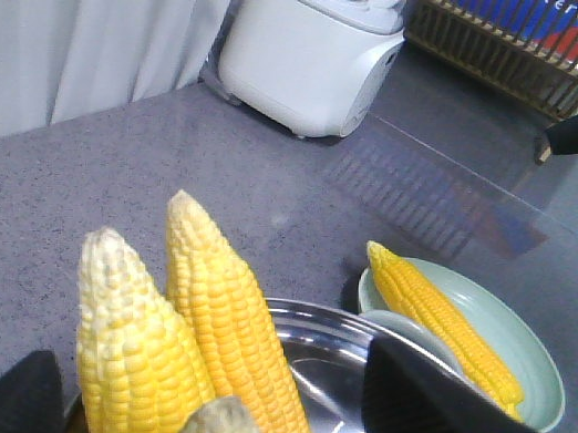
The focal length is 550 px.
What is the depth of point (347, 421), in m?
0.299
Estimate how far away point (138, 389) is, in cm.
16.8
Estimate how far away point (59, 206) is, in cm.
49.2
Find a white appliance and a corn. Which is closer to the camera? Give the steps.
White appliance: pixel (308, 61), depth ≈ 68.1 cm
Corn: pixel (143, 377), depth ≈ 16.8 cm
Depths: 16.8 < 68.1
Answer: corn
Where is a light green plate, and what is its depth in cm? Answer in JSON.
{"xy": [513, 340], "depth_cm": 54.8}
